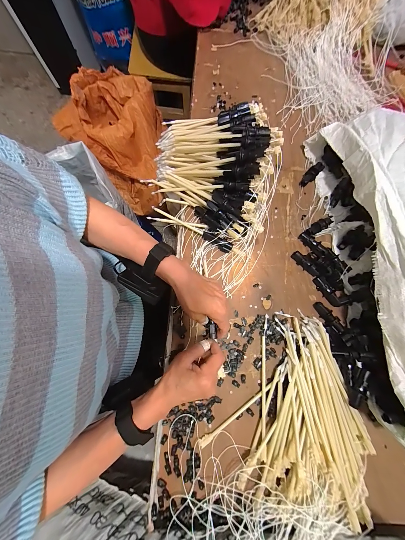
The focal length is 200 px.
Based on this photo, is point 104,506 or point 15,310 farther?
point 104,506

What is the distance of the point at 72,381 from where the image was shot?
0.672 feet

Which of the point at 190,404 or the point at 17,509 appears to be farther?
the point at 190,404

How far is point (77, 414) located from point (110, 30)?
4.302 ft

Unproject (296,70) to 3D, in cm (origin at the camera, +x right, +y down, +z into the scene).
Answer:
(24.2, -51.5, 52.1)

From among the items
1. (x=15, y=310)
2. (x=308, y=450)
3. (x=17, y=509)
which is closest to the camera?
(x=15, y=310)

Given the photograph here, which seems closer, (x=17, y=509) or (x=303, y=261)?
(x=17, y=509)

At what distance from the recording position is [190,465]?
348 mm

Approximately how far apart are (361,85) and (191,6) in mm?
458

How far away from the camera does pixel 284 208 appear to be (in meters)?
0.463

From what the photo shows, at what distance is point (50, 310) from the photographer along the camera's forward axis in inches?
7.18

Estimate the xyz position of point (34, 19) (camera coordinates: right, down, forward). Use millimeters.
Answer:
(-729, -1090, 878)

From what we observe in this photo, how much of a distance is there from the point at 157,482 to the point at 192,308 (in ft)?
0.999

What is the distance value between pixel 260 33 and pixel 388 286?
0.715 meters

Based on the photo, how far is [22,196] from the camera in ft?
0.654

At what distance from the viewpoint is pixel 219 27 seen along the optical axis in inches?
21.22

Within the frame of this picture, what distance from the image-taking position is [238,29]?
54.6 centimetres

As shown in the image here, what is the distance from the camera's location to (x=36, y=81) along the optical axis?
4.038 feet

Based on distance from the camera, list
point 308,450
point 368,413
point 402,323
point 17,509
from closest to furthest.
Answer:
point 17,509
point 402,323
point 308,450
point 368,413

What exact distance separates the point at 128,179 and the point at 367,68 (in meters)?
0.792

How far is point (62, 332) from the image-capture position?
19.1 centimetres

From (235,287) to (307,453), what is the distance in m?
0.294

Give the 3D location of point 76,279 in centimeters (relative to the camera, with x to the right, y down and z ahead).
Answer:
(-13.0, 0.9, 20.8)
